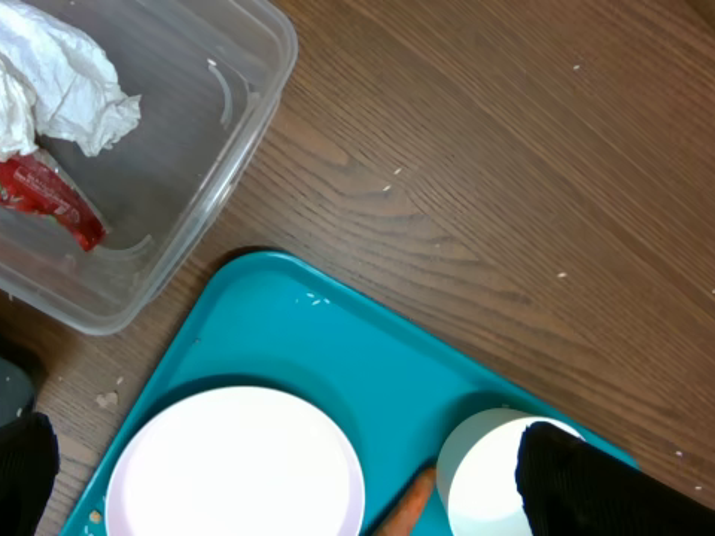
- The gripper tips — how far from the tissue seen at (27, 72)?
- 276 millimetres, roughly.
- How far off are the gripper fingertips from the tray seen at (282, 332)?
- I estimate 264 millimetres.
- What is the lateral distance, with direction, from the gripper tips to the red wrapper seen at (21, 183)?
- Looks like 160 millimetres to the left.
- gripper pushed 400 millimetres where it points... still short of the red wrapper seen at (21, 183)? Yes or no?
- No.
